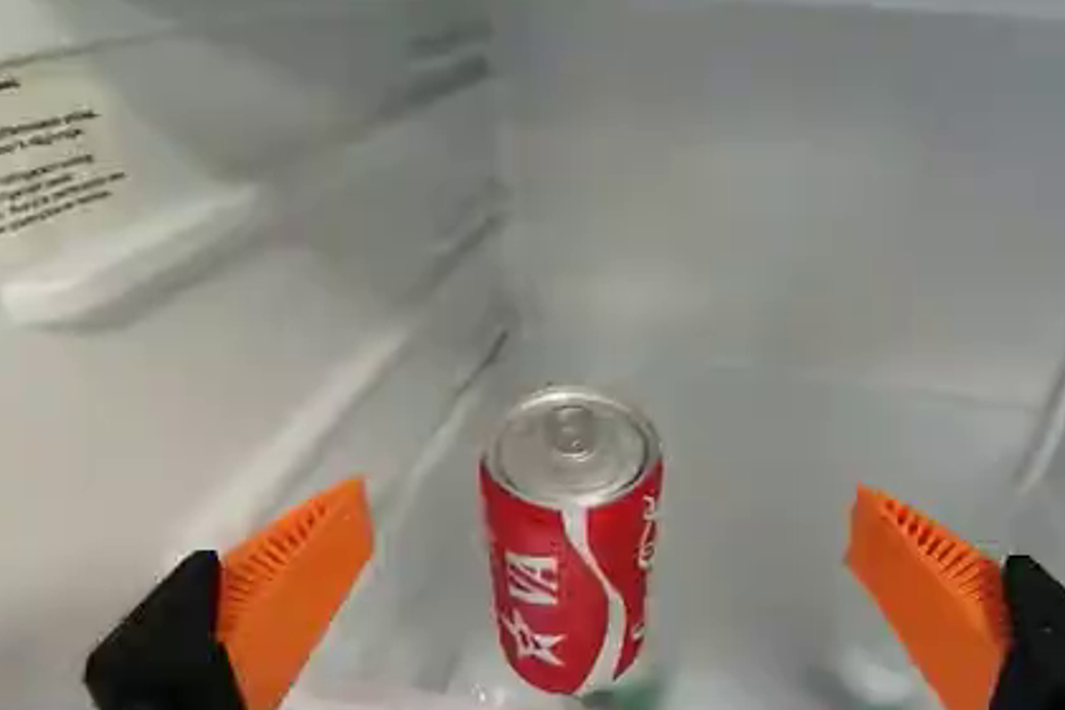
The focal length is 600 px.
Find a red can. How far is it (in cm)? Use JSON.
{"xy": [574, 457], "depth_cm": 18.4}
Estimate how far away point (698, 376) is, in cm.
42.9
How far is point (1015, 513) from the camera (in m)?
0.41
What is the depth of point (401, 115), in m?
0.26
